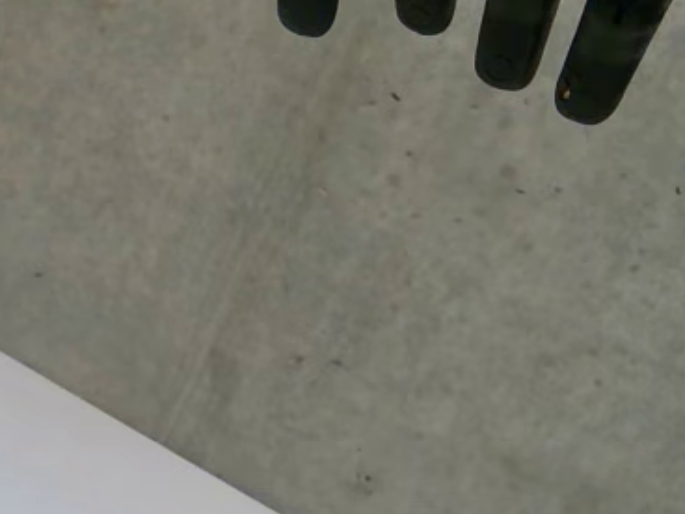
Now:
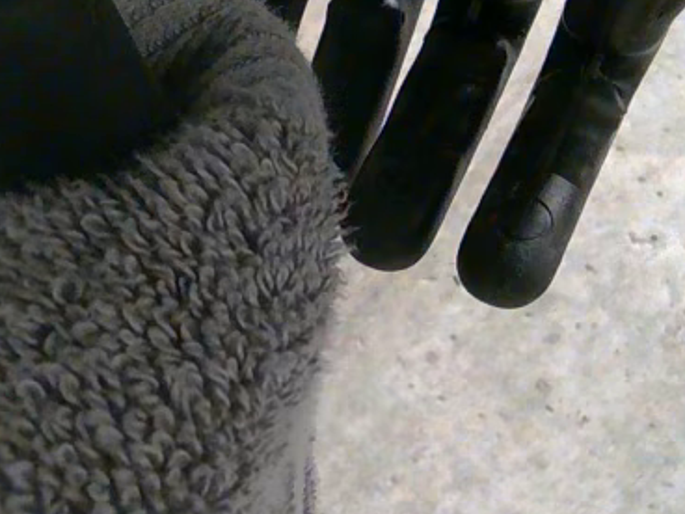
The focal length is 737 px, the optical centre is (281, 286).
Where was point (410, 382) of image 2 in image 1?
[381, 210]
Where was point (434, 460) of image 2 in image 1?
[426, 276]
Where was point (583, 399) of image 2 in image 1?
[551, 172]
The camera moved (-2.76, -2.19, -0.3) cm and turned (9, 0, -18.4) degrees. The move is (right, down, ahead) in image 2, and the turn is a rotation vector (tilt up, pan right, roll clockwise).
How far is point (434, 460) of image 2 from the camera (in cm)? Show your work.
Match in image 1: (426, 276)
Lens distortion: small
With the camera's turn undone = (426, 276) rotated by (-9, 0, 18.4) degrees = (405, 438)
Disparity in x = 405 - 434 = -29 px
Pixels from centre = 405 - 281 = 124 px
Depth = (focal length * move right - pixels from centre * move ahead) / disparity = (737 * (-2.76) - 124 * (-0.3)) / (-29) = (-2034.12 - (-37.2)) / (-29) = -1996.92 / (-29) = 68.9 cm
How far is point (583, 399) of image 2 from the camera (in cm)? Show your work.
Match in image 1: (551, 172)
Lens distortion: small
With the camera's turn undone = (551, 172) rotated by (-9, 0, 18.4) degrees = (554, 377)
Disparity in x = 554 - 583 = -29 px
Pixels from centre = 554 - 281 = 273 px
Depth = (focal length * move right - pixels from centre * move ahead) / disparity = (737 * (-2.76) - 273 * (-0.3)) / (-29) = (-2034.12 - (-81.9)) / (-29) = -1952.22 / (-29) = 67.3 cm
